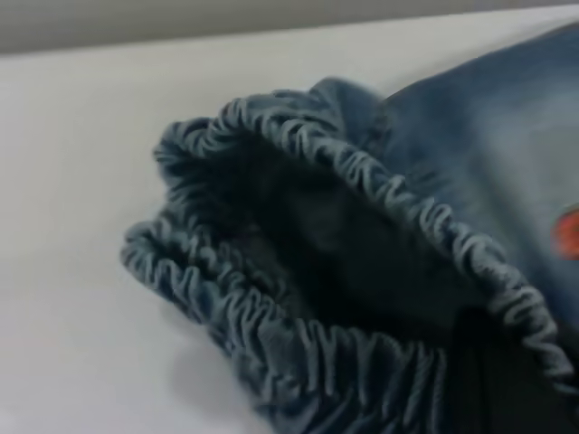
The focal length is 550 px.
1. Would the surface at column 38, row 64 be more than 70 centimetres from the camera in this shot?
No
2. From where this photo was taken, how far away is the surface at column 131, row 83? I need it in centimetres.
Approx. 32.9 centimetres
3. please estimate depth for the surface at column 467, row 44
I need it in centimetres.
Approx. 35.6 centimetres
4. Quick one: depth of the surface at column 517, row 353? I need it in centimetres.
Approx. 10.4 centimetres
